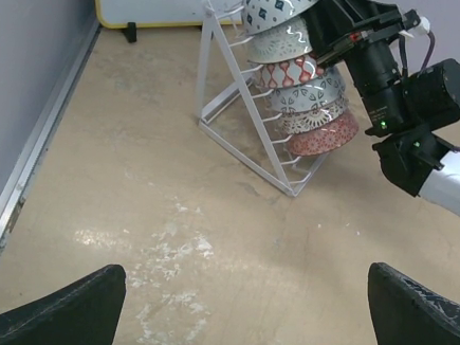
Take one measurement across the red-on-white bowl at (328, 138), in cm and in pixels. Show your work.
Real span ≈ 10.6 cm
Edge pixels: (292, 153), (357, 121)
Span in the image = √((357 - 292)² + (153 - 121)²) = 72 px
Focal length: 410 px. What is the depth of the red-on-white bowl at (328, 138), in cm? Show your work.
Distance = focal length × real span / span in the image = 410 × 10.6 / 72 = 60.4 cm
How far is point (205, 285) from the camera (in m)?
0.545
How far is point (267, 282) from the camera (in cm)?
58.0
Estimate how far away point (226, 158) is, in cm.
65.4
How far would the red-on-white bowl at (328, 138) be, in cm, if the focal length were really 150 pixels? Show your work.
Distance = focal length × real span / span in the image = 150 × 10.6 / 72 = 22.1 cm
